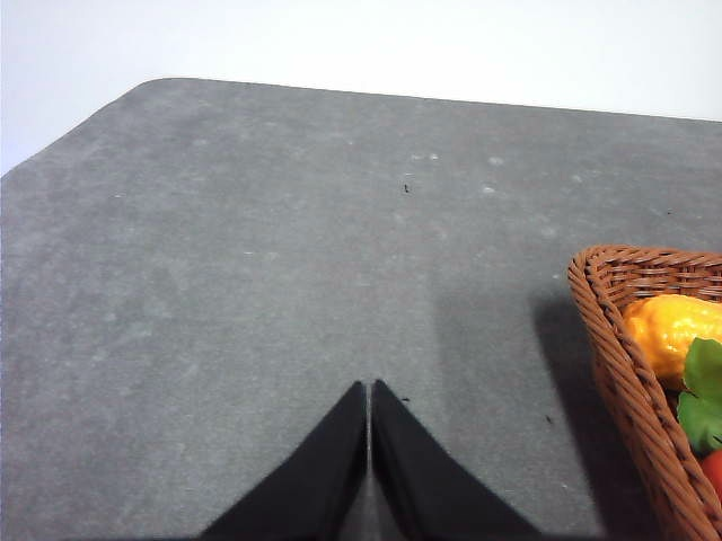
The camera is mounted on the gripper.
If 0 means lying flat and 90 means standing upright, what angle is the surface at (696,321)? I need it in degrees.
21 deg
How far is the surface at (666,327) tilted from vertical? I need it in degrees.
55 deg
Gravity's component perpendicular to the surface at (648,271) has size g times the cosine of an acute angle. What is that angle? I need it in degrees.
75 deg
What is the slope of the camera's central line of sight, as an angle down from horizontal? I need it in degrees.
36 deg
